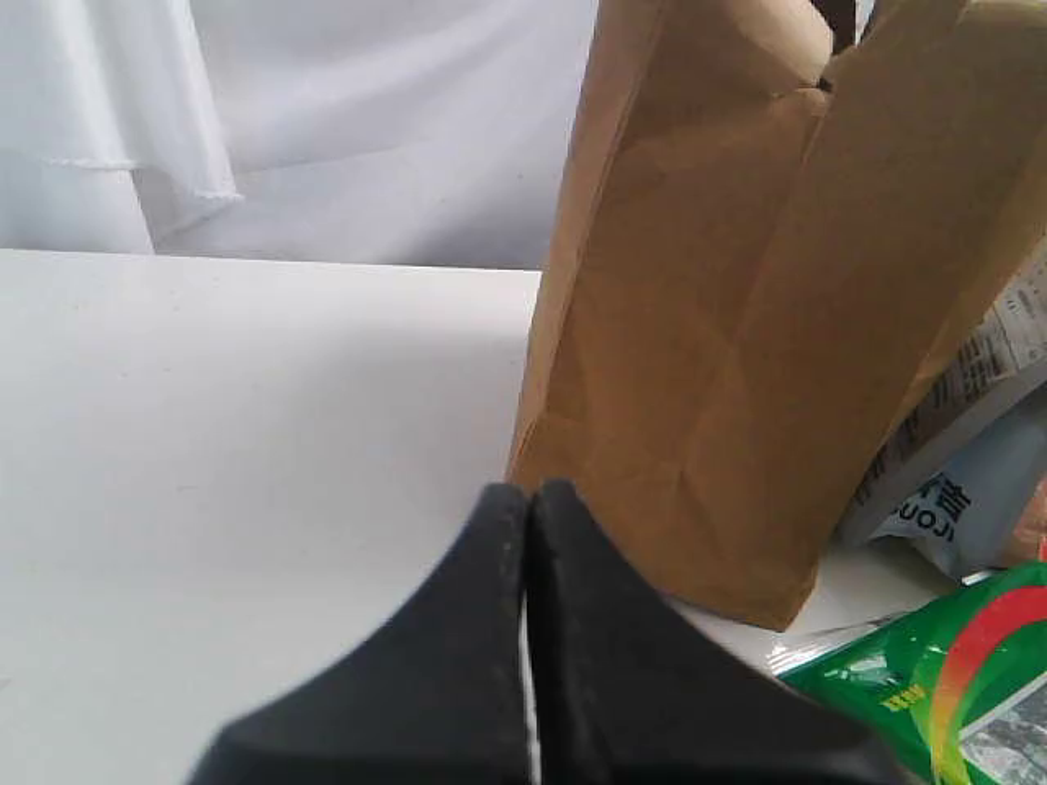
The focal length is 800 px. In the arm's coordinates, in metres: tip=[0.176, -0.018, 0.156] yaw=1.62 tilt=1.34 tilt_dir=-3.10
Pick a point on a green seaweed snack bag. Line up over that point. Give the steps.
Green seaweed snack bag: at (946, 679)
Spot straight below the gripper: below the picture
Gap right in the picture ≈ 0.160 m
Gap up in the picture ≈ 0.097 m
Picture right, in the arm's axes = (cos(yaw), sin(yaw)) = (cos(1.62), sin(1.62)) = (-0.049, 0.999)
Picture up, in the arm's axes = (-sin(yaw), cos(yaw)) = (-0.999, -0.049)
Move = gap right · picture right + gap up · picture up = 0.160 · (-0.049, 0.999) + 0.097 · (-0.999, -0.049) = (-0.105, 0.155) m
Goal = tip + move = (0.176, -0.018) + (-0.105, 0.155) = (0.071, 0.137) m
Distance to move = √((-0.105)² + 0.155²) = 0.187 m
Lined up before moving (within 0.02 m)? 0.187 ≥ 0.02, so no
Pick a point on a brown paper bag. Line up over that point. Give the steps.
Brown paper bag: at (776, 254)
Spot straight below the gripper: below the picture
Gap right in the picture ≈ 0.091 m
Gap up in the picture ≈ 0.177 m
Picture right, in the arm's axes = (cos(yaw), sin(yaw)) = (cos(1.62), sin(1.62)) = (-0.049, 0.999)
Picture up, in the arm's axes = (-sin(yaw), cos(yaw)) = (-0.999, -0.049)
Move = gap right · picture right + gap up · picture up = 0.091 · (-0.049, 0.999) + 0.177 · (-0.999, -0.049) = (-0.181, 0.082) m
Goal = tip + move = (0.176, -0.018) + (-0.181, 0.082) = (-0.005, 0.064) m
Distance to move = √((-0.181)² + 0.082²) = 0.199 m
Lined up before moving (within 0.02 m)? 0.199 ≥ 0.02, so no
